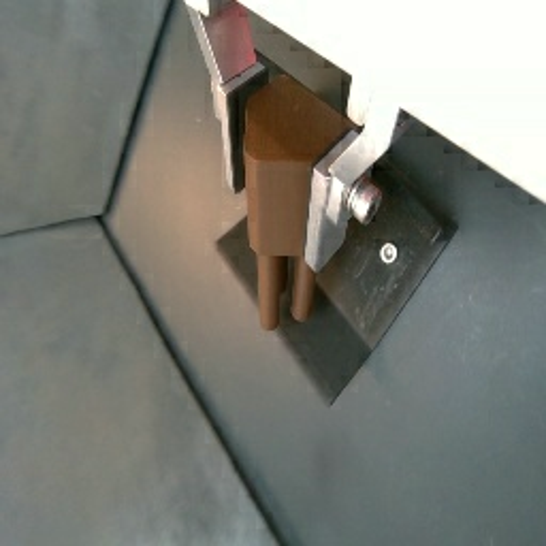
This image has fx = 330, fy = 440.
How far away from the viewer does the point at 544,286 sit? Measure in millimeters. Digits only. 173
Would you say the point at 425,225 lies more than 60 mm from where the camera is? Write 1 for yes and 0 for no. 1
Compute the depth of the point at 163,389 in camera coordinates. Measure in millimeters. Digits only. 318
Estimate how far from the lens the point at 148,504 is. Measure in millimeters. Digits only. 283
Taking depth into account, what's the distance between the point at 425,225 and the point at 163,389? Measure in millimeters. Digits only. 263
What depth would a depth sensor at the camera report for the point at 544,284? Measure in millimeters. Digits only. 173
